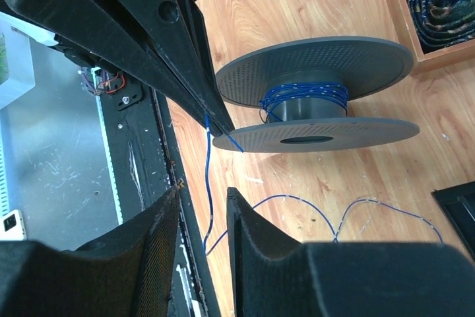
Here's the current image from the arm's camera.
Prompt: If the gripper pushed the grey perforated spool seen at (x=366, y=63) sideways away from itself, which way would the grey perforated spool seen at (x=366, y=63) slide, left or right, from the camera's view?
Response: right

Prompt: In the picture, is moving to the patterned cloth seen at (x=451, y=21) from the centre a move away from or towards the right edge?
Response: towards

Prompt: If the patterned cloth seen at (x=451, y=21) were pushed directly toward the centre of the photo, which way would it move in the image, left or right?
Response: left

